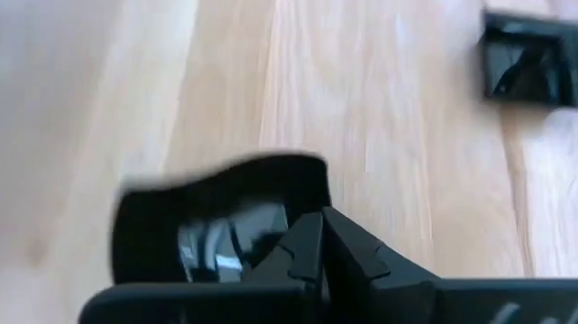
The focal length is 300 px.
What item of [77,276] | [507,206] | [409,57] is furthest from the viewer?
[409,57]

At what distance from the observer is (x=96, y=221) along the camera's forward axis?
0.141 m

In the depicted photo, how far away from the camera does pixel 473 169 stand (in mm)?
161

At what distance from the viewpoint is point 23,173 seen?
0.147 m

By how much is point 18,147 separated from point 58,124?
0.021 metres

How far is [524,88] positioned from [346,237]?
0.538 feet

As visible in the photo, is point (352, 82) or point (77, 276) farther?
point (352, 82)

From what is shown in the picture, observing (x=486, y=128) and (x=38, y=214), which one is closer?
(x=38, y=214)

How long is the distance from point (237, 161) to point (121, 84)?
80 millimetres

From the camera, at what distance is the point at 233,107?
0.539ft

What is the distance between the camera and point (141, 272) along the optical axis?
0.134m

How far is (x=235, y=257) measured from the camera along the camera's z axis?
0.453ft

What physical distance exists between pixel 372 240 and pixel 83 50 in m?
0.189

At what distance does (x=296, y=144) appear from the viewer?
0.523 ft

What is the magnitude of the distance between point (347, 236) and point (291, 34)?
0.472 feet

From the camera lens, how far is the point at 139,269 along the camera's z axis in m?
0.134

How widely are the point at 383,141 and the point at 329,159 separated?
3.3cm

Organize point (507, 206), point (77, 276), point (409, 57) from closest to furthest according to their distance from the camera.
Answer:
point (77, 276)
point (507, 206)
point (409, 57)

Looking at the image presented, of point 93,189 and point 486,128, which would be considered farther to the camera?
point 486,128

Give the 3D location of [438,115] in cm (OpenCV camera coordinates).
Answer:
(8.6, -2.7, 17.0)

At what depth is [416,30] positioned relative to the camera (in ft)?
0.620

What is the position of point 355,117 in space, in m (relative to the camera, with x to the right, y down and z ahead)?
(0.037, -0.025, 0.167)

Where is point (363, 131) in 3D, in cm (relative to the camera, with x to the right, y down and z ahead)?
(4.1, -1.7, 16.4)
